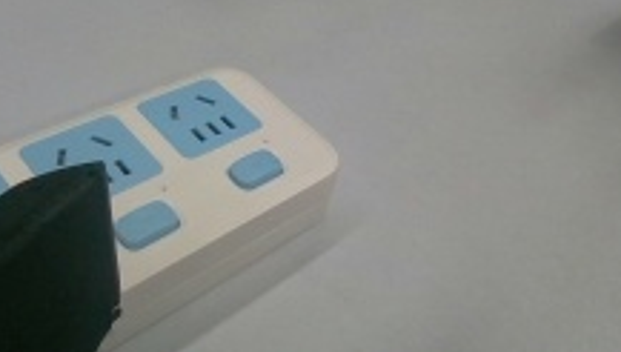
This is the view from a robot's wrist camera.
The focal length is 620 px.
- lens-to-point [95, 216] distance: 8.2 cm.
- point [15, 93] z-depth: 26.7 cm.
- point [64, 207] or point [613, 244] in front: Point [64, 207].
